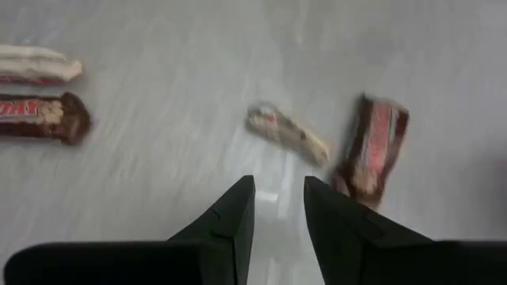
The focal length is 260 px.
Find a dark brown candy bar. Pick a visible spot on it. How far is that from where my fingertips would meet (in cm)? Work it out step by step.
Where the fingertips would meet: pixel (279, 187), depth ≈ 10.9 cm
Dark brown candy bar: pixel (365, 169), depth ≈ 19.1 cm
Forward = object depth - fingertip depth = 19.1 - 10.9 = 8.2 cm
Right of the fingertips ≈ 7.2 cm
Down from the fingertips ≈ 0.1 cm
Total distance = √(forward² + right² + down²) = √(8.2² + 7.2² + 0.1²) = 10.9 cm
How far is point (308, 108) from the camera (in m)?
0.223
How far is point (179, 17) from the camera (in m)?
0.232
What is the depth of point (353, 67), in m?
0.241
